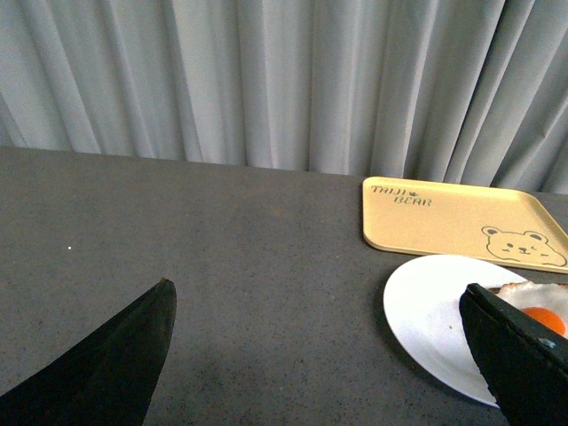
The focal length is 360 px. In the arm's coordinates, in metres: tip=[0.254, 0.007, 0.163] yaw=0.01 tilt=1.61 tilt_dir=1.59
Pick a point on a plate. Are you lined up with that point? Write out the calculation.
Plate: at (424, 290)
Going straight down, the gripper lands: below the picture
Error right in the picture: about 0.168 m
Error up in the picture: about 0.257 m
Picture right, in the arm's axes = (cos(yaw), sin(yaw)) = (cos(0.01), sin(0.01)) = (1.000, 0.010)
Picture up, in the arm's axes = (-sin(yaw), cos(yaw)) = (-0.010, 1.000)
Move = error right * picture right + error up * picture up = 0.168 * (1.000, 0.010) + 0.257 * (-0.010, 1.000) = (0.165, 0.259) m
Target = tip + move = (0.254, 0.007) + (0.165, 0.259) = (0.419, 0.266) m
Distance to move = sqrt(0.165^2 + 0.259^2) = 0.307 m
Lined up (within 0.02 m)? 0.307 >= 0.02, so no
